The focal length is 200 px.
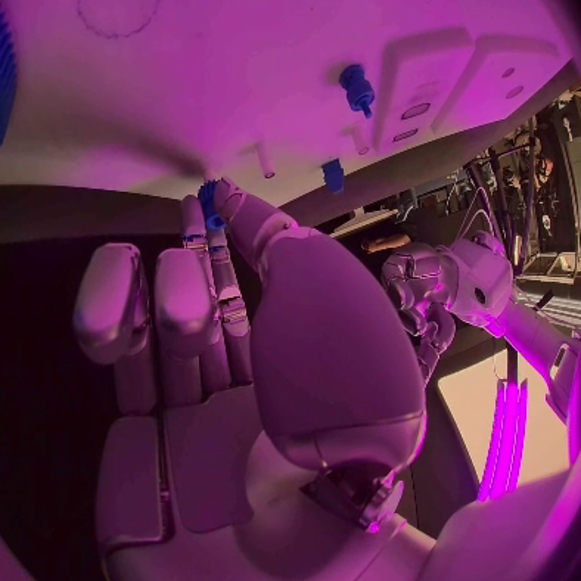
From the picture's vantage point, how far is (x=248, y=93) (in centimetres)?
7.3

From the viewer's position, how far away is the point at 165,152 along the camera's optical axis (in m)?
0.085

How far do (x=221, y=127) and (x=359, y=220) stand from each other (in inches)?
62.65

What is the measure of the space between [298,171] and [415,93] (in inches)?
4.71

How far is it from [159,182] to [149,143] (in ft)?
0.130

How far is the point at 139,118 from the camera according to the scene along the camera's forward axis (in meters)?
0.056

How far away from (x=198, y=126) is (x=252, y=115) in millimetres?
30

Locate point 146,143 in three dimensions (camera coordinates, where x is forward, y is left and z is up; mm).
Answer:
(71, 71, 59)

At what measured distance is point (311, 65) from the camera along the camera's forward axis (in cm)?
6.8

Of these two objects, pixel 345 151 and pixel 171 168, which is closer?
pixel 171 168

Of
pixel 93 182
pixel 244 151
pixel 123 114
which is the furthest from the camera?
pixel 244 151

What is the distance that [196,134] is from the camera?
85mm

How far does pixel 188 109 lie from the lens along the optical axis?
6.6 centimetres

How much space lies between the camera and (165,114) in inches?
2.45

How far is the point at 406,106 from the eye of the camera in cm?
10.3

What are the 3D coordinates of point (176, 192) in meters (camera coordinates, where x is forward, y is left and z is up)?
(0.130, 0.088, 0.060)

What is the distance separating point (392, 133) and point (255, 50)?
13.7cm

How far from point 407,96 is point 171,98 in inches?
5.34

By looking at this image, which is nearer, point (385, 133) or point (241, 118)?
point (241, 118)

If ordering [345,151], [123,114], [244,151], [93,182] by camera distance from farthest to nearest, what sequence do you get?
[345,151], [244,151], [93,182], [123,114]

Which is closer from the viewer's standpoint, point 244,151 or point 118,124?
point 118,124

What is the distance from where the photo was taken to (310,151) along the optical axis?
150mm

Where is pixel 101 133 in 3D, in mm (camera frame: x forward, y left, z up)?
(49, 81, 53)
